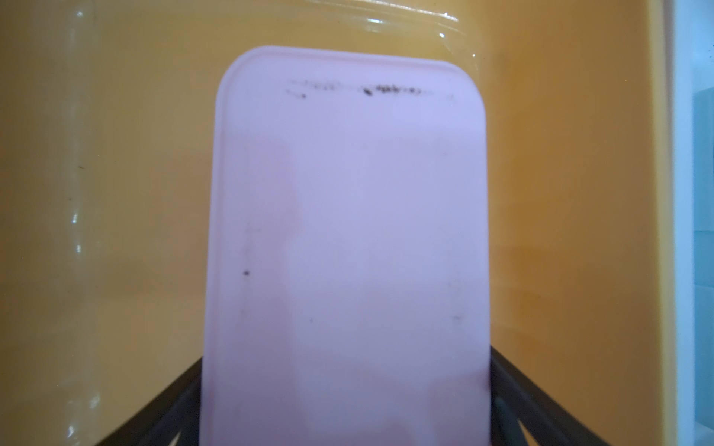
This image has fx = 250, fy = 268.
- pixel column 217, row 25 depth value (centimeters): 11
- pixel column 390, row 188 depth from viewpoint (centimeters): 7
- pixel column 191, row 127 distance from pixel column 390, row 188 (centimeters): 10
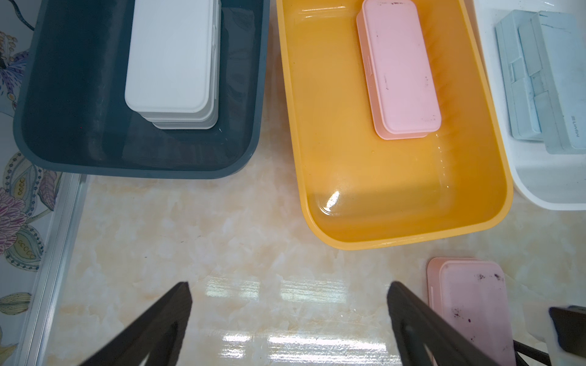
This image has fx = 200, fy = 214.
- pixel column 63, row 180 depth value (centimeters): 31
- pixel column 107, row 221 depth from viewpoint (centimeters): 27
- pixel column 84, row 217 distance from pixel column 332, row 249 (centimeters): 33
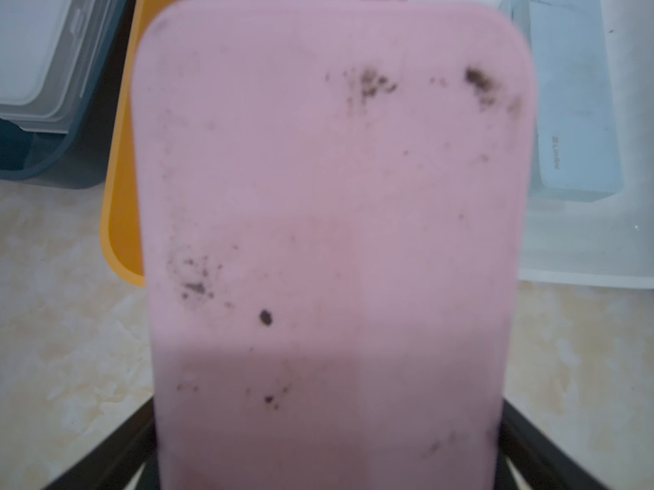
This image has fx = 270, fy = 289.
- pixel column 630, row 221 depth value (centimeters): 25
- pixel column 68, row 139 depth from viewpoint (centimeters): 23
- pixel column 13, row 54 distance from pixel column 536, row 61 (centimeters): 50
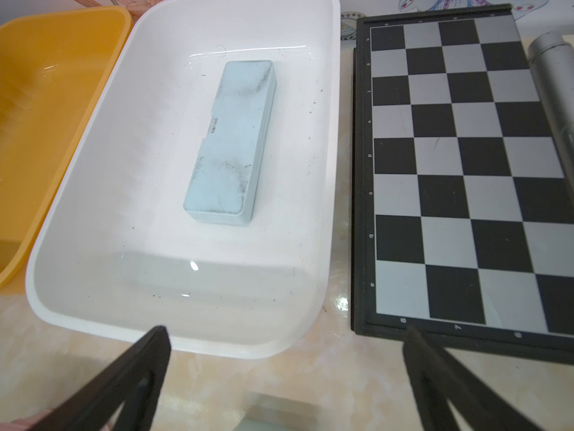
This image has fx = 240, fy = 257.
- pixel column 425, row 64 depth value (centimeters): 24
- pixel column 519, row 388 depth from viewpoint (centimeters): 18
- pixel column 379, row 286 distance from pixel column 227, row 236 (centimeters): 15
